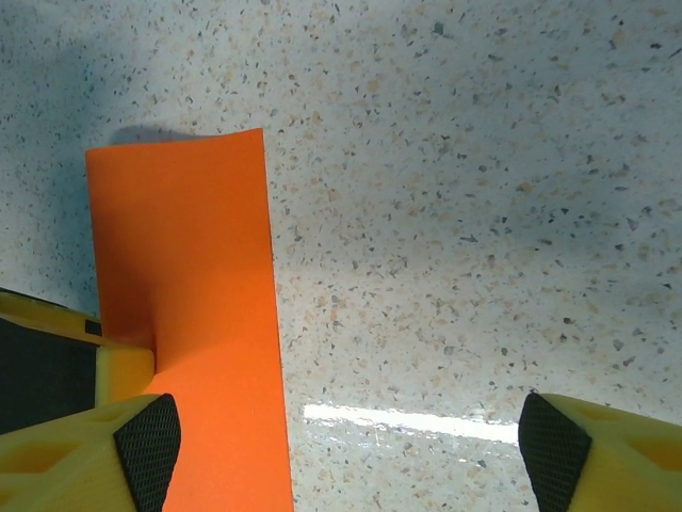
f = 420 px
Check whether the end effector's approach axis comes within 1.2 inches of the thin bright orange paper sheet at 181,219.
no
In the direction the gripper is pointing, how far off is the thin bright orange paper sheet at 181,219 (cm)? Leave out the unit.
11
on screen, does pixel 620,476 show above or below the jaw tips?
below
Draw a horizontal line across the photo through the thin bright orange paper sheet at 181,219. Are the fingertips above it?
no
